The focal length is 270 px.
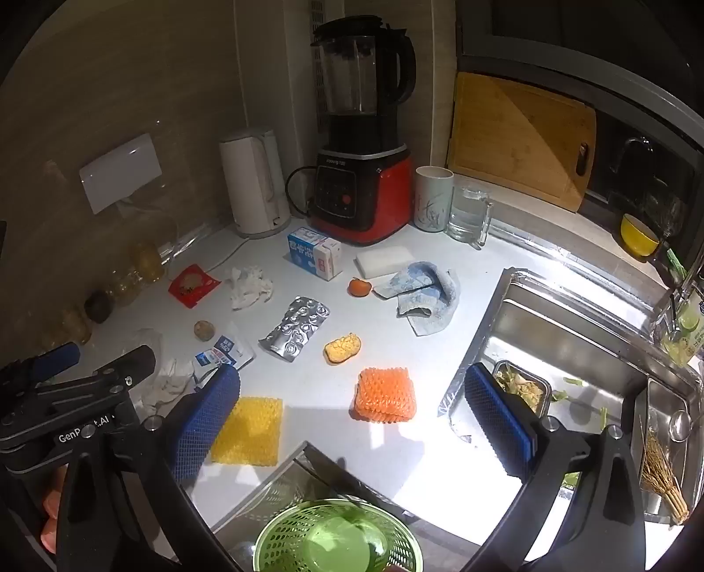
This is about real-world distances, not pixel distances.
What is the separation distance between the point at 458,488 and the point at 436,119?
70.4 centimetres

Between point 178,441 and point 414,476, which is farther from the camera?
point 414,476

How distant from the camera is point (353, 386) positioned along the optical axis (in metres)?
0.338

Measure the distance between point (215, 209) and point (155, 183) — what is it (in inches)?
7.99

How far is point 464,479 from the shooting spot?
9.15 inches

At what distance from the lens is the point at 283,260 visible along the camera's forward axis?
55.3 cm

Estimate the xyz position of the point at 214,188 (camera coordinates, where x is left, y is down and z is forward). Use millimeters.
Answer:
(370, -276, 635)

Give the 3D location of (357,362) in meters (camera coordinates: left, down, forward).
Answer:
(-0.009, 0.100, 0.366)

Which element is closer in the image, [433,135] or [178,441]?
[178,441]

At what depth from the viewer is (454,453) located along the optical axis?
25.8 cm

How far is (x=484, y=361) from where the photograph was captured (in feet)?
1.838

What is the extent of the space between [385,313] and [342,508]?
380mm

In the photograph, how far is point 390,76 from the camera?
0.381 m

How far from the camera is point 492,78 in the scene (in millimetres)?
462

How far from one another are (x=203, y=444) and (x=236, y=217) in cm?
62.5

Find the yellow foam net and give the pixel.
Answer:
(247, 430)

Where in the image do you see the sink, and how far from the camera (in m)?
(568,335), 0.456 m

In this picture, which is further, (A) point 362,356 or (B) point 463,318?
(B) point 463,318

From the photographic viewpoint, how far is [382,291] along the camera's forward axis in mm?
457
